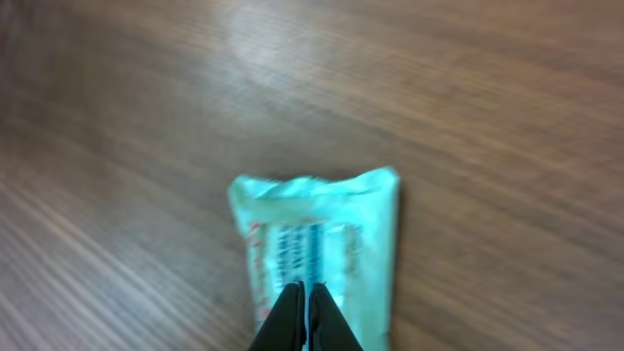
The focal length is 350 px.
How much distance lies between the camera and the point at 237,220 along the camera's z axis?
0.19 metres

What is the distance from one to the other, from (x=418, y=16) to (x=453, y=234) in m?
0.11

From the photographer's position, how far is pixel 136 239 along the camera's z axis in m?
0.21

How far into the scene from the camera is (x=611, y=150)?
144 millimetres

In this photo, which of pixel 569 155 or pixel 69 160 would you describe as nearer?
pixel 569 155

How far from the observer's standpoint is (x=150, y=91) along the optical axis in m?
0.22

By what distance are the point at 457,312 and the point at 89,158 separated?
239 mm

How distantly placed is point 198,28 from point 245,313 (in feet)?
0.57

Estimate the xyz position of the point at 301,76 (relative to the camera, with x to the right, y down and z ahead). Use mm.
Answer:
(-6, -54, 188)

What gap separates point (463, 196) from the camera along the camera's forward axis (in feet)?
0.52

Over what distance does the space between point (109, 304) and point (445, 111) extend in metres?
0.23

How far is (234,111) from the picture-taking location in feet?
0.65

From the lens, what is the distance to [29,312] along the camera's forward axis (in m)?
0.23

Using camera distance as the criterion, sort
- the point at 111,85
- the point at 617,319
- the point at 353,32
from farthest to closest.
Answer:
the point at 111,85 > the point at 353,32 > the point at 617,319

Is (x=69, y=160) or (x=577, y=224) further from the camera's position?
(x=69, y=160)

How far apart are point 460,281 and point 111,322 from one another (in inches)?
7.98

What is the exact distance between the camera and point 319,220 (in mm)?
169

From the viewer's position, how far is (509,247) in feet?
0.50

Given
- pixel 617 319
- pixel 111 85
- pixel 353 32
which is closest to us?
pixel 617 319

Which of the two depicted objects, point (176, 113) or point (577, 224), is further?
point (176, 113)

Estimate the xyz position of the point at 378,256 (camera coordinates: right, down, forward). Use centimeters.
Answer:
(3.1, 3.8, 16.2)

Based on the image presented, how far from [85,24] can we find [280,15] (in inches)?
6.04

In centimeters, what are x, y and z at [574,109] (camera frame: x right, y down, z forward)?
(11.4, -2.9, 14.9)
